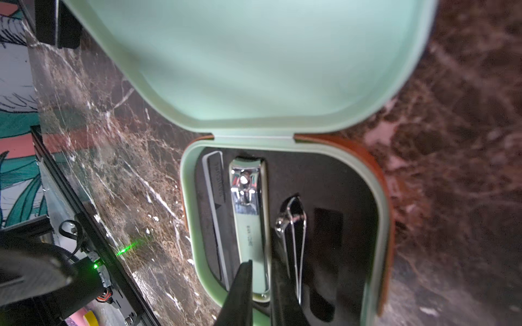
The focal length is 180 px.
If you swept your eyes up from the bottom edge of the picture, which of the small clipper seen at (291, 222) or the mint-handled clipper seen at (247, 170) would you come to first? The small clipper.
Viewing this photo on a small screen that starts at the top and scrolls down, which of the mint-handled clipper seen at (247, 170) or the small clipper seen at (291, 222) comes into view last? The small clipper.
